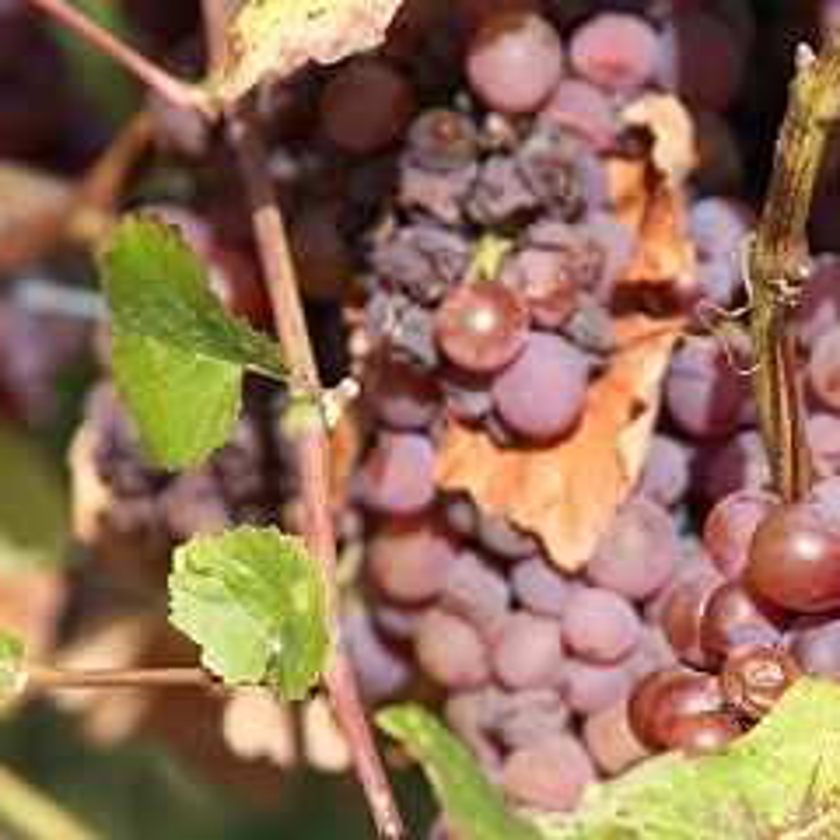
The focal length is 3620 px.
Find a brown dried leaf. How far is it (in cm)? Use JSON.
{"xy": [579, 460], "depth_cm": 61.3}
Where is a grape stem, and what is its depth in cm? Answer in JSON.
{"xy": [365, 750], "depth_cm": 55.3}
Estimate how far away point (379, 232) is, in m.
0.620
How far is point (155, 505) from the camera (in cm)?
67.3
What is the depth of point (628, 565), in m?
0.614
